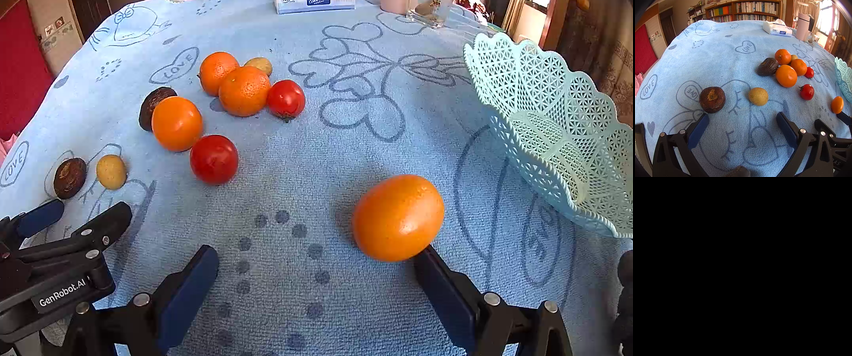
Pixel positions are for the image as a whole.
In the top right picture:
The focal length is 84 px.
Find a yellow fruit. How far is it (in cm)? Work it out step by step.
Pixel: (758, 96)
Edge pixels: (748, 96), (768, 96)
Size in the image = 768 - 748 = 20 px
Actual size ~ 2.8 cm
Distance = focal length * actual size / size in the image = 84 * 2.8 / 20 = 11.8 cm
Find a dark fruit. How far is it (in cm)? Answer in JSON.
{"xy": [768, 66], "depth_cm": 13.4}
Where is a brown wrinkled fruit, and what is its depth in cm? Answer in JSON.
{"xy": [712, 99], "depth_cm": 10.4}
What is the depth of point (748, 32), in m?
0.297
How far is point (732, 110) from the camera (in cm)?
11.4
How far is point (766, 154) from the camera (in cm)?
7.6
